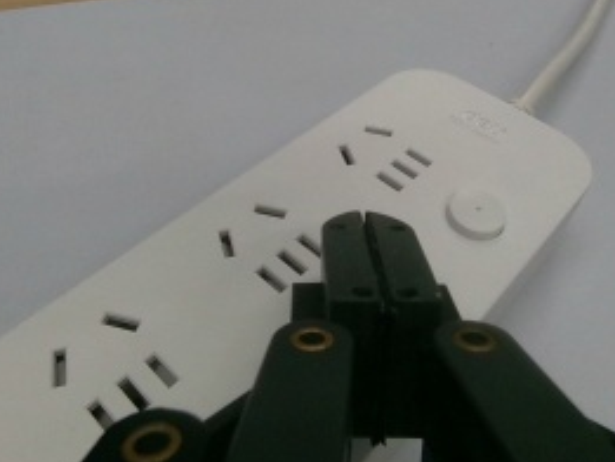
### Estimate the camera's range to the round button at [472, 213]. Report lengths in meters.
0.124 metres

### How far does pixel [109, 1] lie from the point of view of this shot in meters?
0.239 metres

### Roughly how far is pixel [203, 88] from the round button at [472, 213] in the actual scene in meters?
0.123 metres

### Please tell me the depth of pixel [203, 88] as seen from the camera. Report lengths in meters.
0.201 metres

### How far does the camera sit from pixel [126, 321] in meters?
0.105 metres

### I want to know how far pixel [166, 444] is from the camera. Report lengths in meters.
0.059 metres

